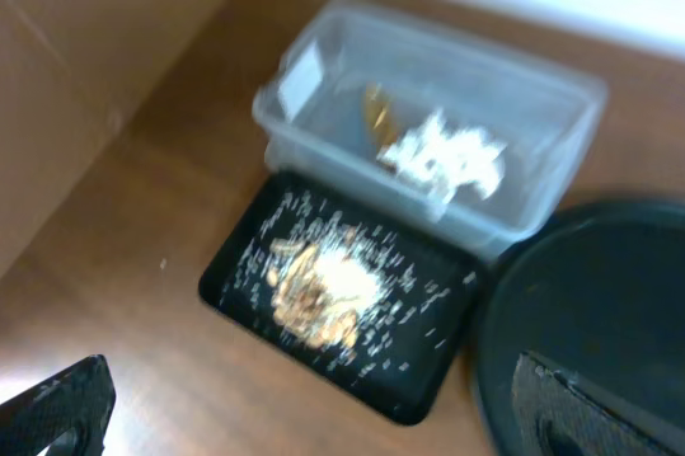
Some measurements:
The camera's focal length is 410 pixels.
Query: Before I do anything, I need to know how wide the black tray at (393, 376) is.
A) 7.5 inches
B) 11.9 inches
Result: A)
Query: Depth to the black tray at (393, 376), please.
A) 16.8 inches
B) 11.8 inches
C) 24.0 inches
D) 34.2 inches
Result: A)
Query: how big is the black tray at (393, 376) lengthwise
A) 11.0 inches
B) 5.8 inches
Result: A)
